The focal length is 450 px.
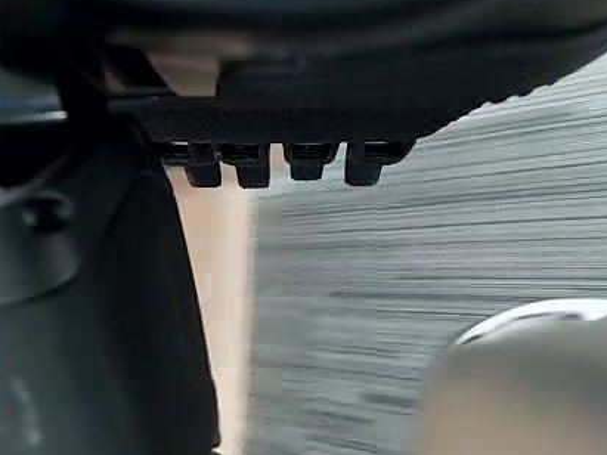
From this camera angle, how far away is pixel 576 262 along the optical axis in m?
0.529

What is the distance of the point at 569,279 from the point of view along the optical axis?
52.7cm

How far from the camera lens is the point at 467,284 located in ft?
1.908

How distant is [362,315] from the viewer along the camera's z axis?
0.642m

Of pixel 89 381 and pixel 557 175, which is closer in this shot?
pixel 89 381

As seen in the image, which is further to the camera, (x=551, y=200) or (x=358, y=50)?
(x=551, y=200)

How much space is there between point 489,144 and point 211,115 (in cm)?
60.1

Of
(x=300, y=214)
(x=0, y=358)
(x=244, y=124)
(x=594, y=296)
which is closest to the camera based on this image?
(x=0, y=358)

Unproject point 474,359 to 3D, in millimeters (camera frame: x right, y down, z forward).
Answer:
(65, 51, 168)

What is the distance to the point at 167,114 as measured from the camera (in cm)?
7.3

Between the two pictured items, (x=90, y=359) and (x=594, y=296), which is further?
(x=594, y=296)

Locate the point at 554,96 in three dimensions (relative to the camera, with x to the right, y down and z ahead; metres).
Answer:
(0.311, -0.160, 0.585)

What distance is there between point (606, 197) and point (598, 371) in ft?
1.496

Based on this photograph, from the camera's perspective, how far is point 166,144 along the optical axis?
0.295 feet

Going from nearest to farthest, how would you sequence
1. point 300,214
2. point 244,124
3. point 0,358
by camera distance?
point 0,358
point 244,124
point 300,214

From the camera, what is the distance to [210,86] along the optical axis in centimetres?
6.4

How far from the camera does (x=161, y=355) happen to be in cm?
6.0

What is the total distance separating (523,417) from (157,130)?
0.508ft

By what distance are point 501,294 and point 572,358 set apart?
42.7 cm

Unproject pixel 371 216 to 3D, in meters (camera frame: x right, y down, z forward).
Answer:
(0.100, -0.016, 0.670)

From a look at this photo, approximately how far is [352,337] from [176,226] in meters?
0.604

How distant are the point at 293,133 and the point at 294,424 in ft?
2.141

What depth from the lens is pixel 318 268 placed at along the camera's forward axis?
0.696 m
